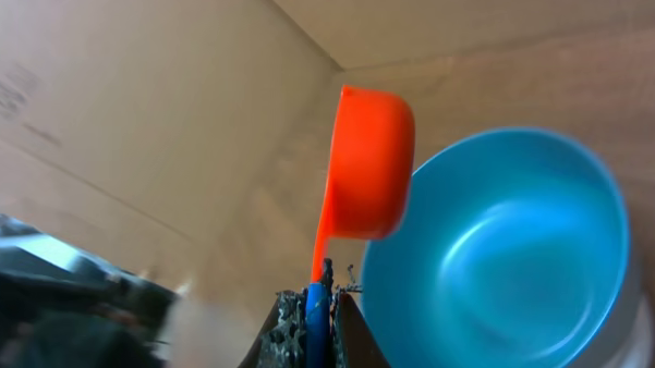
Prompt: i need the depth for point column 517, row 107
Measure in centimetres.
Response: Somewhere near 38.1 centimetres.

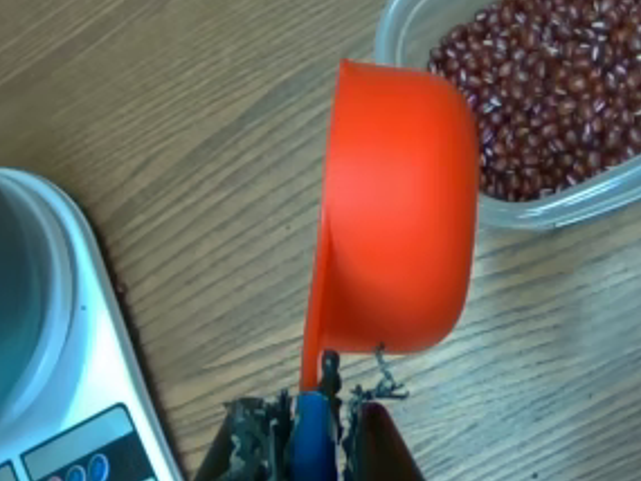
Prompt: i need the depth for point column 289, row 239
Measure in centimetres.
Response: Somewhere near 37.1 centimetres.

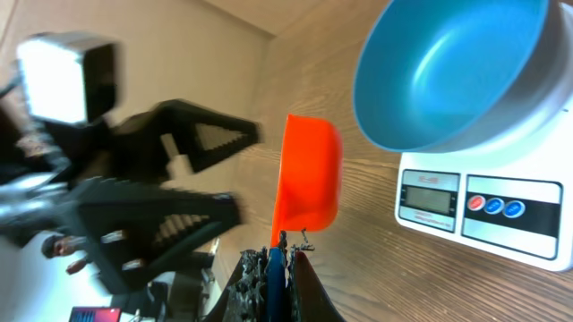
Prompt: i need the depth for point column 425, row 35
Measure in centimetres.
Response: Somewhere near 29.4 centimetres.

